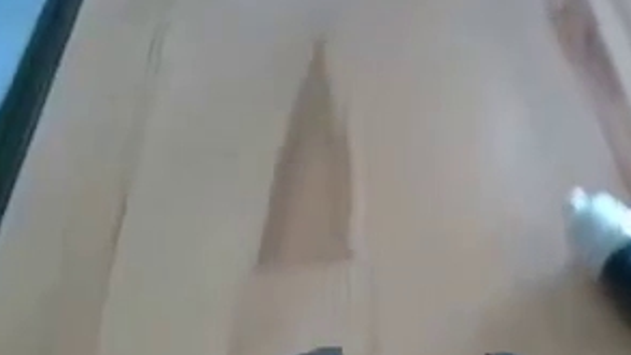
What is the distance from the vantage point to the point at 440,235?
0.210m

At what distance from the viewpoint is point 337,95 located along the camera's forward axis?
26.7 cm

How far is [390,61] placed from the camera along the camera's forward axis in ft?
0.896

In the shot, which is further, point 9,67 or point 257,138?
point 9,67

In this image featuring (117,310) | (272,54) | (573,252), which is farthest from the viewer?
(272,54)

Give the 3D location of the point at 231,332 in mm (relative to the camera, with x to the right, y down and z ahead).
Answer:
(-25, 46, 205)

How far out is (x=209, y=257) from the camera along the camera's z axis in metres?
0.228

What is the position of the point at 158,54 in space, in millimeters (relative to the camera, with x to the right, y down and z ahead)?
(-68, -53, 318)

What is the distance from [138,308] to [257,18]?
0.492ft

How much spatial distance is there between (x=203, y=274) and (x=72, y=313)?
0.148ft

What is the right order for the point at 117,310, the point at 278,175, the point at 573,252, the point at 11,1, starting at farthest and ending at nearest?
the point at 11,1 → the point at 278,175 → the point at 117,310 → the point at 573,252

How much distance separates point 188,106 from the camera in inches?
11.27

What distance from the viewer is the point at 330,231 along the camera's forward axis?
0.730 ft

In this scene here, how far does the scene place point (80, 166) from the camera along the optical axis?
0.911 ft

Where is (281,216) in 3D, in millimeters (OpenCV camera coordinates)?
(-11, 13, 232)

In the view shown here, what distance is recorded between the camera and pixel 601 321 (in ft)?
0.579

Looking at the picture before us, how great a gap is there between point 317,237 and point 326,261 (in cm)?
1.0

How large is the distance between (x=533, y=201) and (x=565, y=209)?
1.0 cm

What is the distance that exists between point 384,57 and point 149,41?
0.113 metres

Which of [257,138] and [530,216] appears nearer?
[530,216]

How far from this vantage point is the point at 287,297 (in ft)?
0.684

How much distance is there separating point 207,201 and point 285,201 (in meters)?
0.029

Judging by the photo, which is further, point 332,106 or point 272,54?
point 272,54
